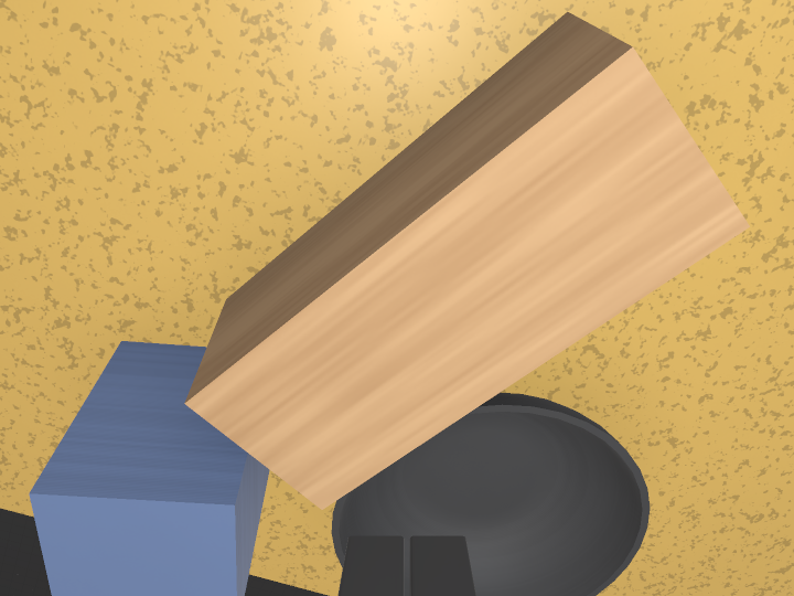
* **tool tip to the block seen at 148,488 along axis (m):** 0.08
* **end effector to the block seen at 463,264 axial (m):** 0.10
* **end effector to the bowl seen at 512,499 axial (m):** 0.16
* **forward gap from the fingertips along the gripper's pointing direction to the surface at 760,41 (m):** 0.16
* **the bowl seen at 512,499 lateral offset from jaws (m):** right by 0.05
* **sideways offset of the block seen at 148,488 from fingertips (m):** left by 0.08
